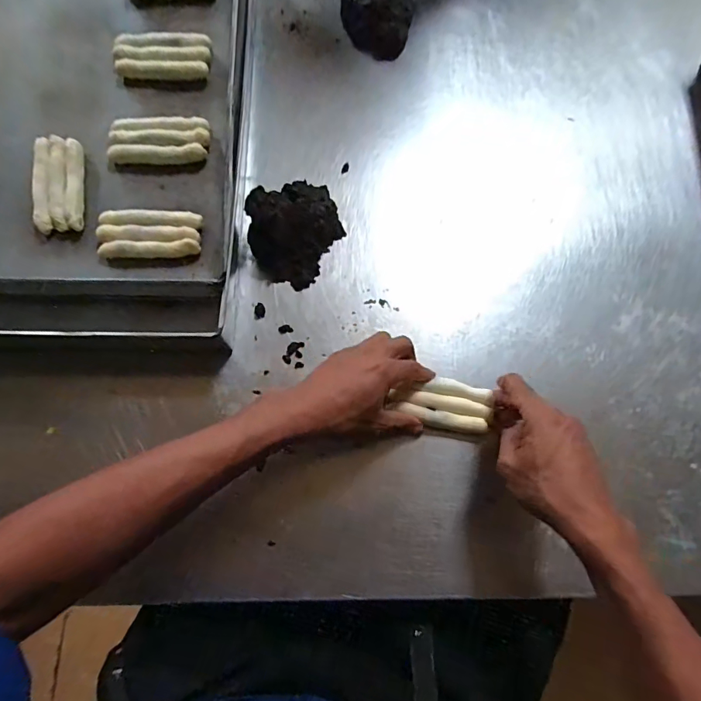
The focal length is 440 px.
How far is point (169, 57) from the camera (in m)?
0.50
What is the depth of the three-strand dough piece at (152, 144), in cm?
49.3
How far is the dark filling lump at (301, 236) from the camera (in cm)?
49.2
